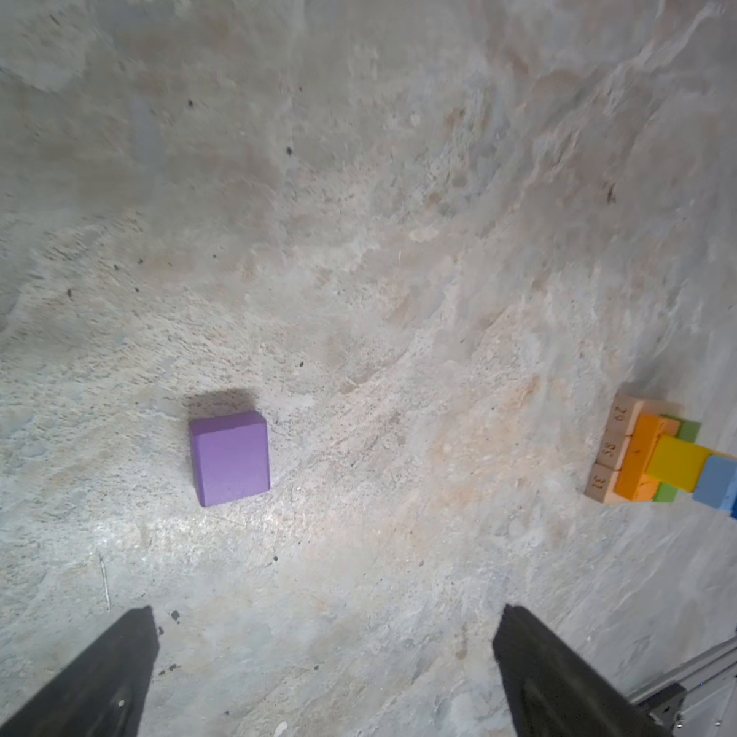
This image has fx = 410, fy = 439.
Prompt: If x runs from the photo's left edge rightward, is the purple cube at column 231, row 446's x minus the yellow block at column 677, row 462's x negative?
Response: yes

Prompt: If the purple cube at column 231, row 446 and the yellow block at column 677, row 462 were slid sideways until both sat on one line of sight from the camera, which would be hidden behind the other, the purple cube at column 231, row 446 or the yellow block at column 677, row 462?
Response: the yellow block

Prompt: Between the yellow block at column 677, row 462 and the purple cube at column 231, row 446, which would max() with key set to pixel x return, the purple cube at column 231, row 446 or the yellow block at column 677, row 462?
Response: the yellow block

Prompt: If the only one of the purple cube at column 231, row 446 and the yellow block at column 677, row 462 left unmoved is the one nearest the lens, is the yellow block at column 677, row 462 left unmoved?
Response: no

Prompt: Seen from the wrist camera, should the robot steer its gripper left or right to retreat from the blue cube at column 718, row 487?
Response: left

